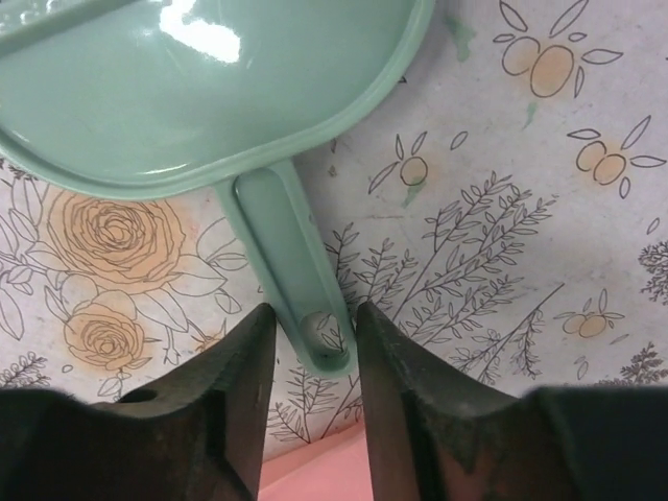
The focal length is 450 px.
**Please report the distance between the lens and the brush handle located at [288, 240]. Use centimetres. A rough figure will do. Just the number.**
13

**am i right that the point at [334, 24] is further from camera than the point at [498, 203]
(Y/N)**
N.

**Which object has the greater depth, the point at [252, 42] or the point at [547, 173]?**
point at [547, 173]

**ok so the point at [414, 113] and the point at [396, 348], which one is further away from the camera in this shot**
point at [414, 113]

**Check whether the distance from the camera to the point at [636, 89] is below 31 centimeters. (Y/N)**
Y.

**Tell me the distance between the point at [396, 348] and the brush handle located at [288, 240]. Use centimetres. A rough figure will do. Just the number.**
5

